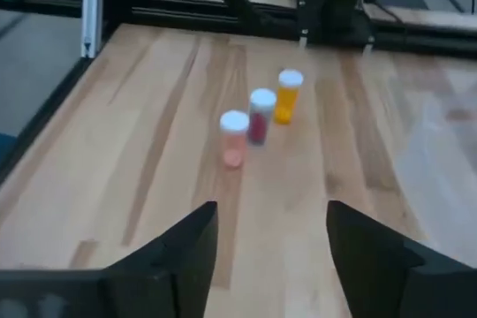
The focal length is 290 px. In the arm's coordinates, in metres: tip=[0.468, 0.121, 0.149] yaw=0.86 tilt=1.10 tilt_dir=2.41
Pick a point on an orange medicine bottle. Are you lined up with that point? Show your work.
Orange medicine bottle: pixel (290, 76)
Spot straight below the gripper: (243, 315)
Gap right in the picture: about 0.049 m
Gap up in the picture: about 0.219 m
Picture right, in the arm's axes = (cos(yaw), sin(yaw)) = (cos(0.86), sin(0.86)) = (0.652, 0.758)
Picture up, in the arm's axes = (-sin(yaw), cos(yaw)) = (-0.758, 0.652)
Move = gap right * picture right + gap up * picture up = 0.049 * (0.652, 0.758) + 0.219 * (-0.758, 0.652) = (-0.134, 0.180) m
Target = tip + move = (0.468, 0.121) + (-0.134, 0.180) = (0.334, 0.301) m
Length of the move = sqrt((-0.134)^2 + 0.180^2) = 0.224 m
Lined up (within 0.02 m)? 0.224 >= 0.02, so no
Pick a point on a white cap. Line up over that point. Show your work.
White cap: pixel (234, 119)
Spot straight below the gripper: (243, 315)
Gap right in the picture: about -0.011 m
Gap up in the picture: about 0.146 m
Picture right, in the arm's axes = (cos(yaw), sin(yaw)) = (cos(0.86), sin(0.86)) = (0.652, 0.758)
Picture up, in the arm's axes = (-sin(yaw), cos(yaw)) = (-0.758, 0.652)
Move = gap right * picture right + gap up * picture up = -0.011 * (0.652, 0.758) + 0.146 * (-0.758, 0.652) = (-0.118, 0.087) m
Target = tip + move = (0.468, 0.121) + (-0.118, 0.087) = (0.350, 0.208) m
Length of the move = sqrt((-0.118)^2 + 0.087^2) = 0.147 m
Lined up already (within 0.02 m)? 0.147 >= 0.02, so no
